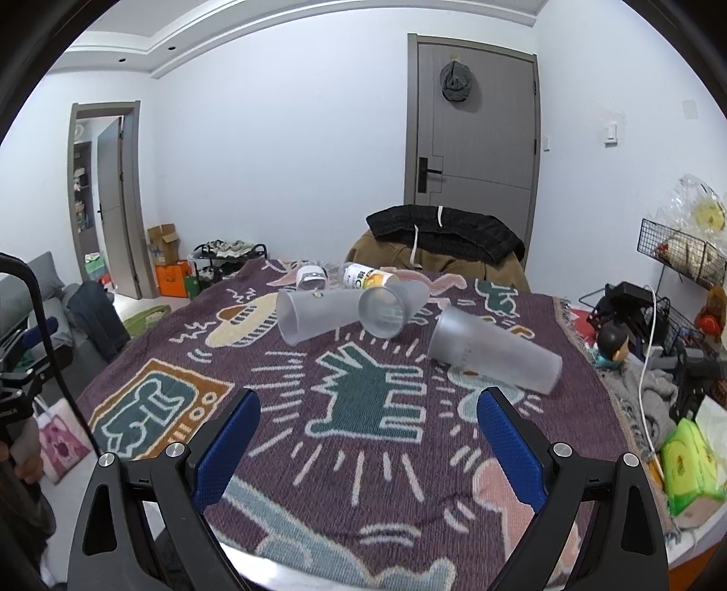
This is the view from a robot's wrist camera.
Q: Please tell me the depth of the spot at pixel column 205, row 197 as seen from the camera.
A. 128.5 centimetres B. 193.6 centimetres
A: B
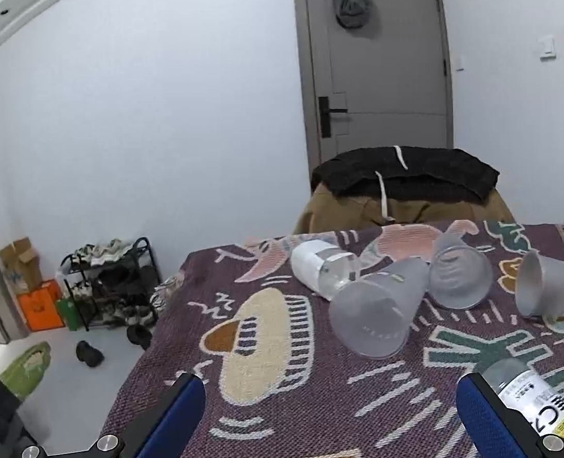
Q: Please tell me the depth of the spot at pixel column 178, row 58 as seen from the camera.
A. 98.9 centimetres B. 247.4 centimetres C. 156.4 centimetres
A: C
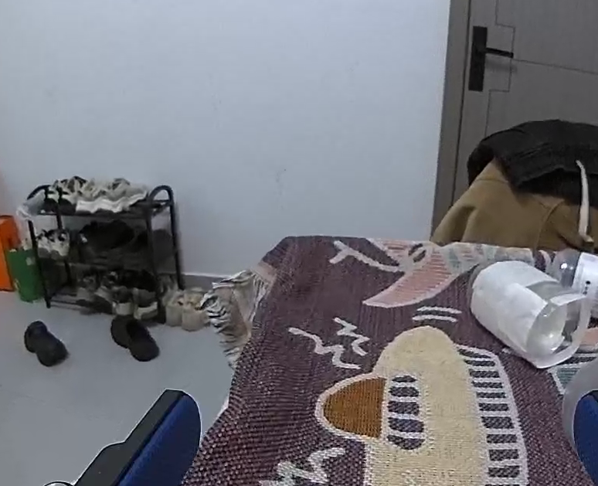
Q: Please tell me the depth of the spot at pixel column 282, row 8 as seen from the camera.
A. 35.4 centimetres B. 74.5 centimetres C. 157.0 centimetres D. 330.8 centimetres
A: C
